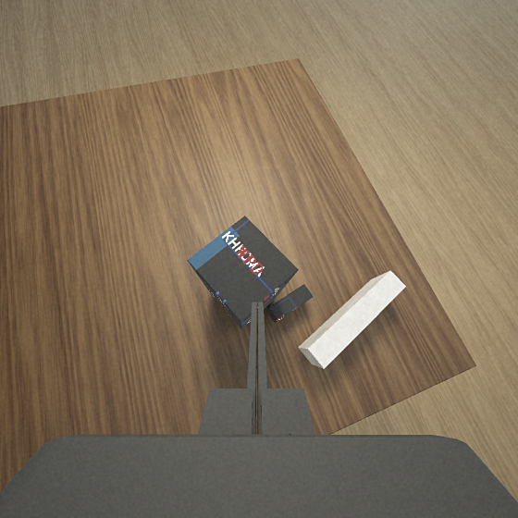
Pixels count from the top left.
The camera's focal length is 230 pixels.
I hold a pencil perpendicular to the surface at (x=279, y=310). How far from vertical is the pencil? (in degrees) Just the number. 0
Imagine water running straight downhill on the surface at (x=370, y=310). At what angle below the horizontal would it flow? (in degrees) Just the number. 0
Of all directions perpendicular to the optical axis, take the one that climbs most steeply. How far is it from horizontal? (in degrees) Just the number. 19
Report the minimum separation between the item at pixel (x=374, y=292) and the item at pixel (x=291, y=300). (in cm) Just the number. 5.1
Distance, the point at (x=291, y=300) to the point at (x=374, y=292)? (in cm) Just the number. 13.8
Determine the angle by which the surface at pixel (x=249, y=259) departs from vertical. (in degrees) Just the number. 90
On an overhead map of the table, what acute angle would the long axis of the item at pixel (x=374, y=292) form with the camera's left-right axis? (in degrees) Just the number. 39
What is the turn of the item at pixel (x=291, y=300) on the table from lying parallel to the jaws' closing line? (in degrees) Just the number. 33
